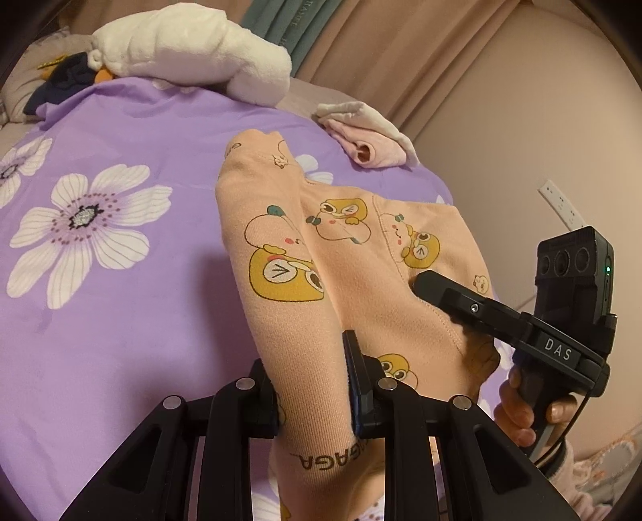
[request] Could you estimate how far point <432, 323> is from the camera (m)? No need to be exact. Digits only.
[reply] 0.13
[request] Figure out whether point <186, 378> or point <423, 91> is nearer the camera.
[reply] point <186, 378>
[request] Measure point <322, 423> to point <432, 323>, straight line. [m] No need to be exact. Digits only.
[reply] 0.09
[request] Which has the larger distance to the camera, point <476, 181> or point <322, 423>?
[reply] point <476, 181>
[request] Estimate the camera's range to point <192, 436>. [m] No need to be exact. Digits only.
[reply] 0.06
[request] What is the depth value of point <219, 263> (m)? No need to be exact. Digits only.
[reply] 0.27
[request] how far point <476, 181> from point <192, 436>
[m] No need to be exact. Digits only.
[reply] 1.43
